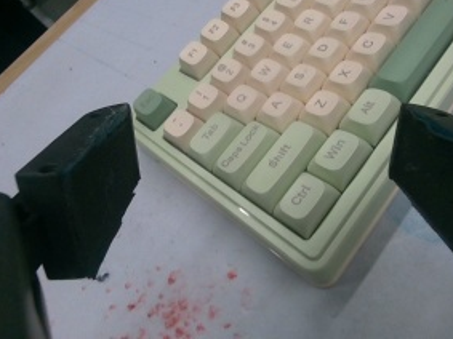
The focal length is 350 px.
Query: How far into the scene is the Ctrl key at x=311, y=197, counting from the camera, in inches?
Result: Its depth is about 5.2 in.
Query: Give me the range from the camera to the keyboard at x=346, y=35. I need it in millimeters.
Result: The depth is 169 mm.
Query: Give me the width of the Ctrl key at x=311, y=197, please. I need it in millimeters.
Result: It's about 17 mm across.
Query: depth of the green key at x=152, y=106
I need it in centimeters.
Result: 18.6 cm, roughly.
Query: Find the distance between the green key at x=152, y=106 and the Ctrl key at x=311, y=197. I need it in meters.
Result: That's roughly 0.101 m.
